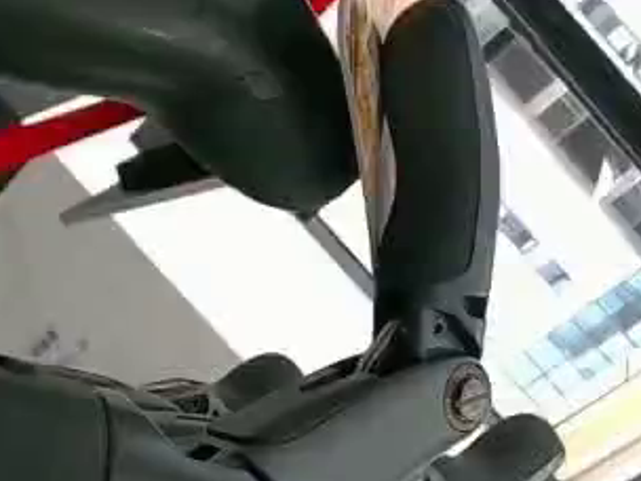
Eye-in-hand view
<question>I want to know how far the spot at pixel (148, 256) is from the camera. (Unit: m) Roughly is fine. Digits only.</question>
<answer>3.30</answer>
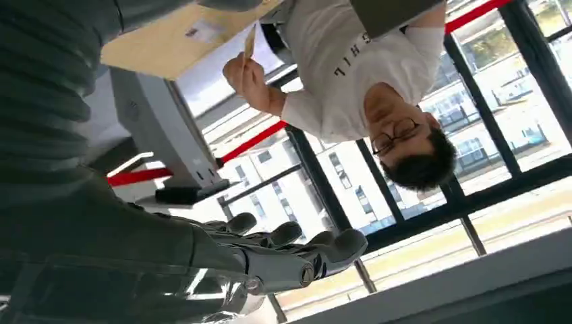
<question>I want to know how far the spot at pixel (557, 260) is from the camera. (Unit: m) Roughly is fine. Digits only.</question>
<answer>2.57</answer>
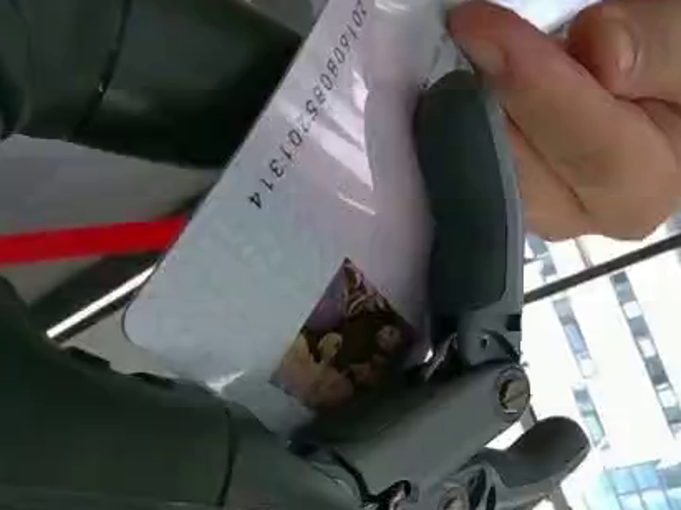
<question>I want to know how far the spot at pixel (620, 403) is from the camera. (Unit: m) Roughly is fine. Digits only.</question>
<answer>3.77</answer>
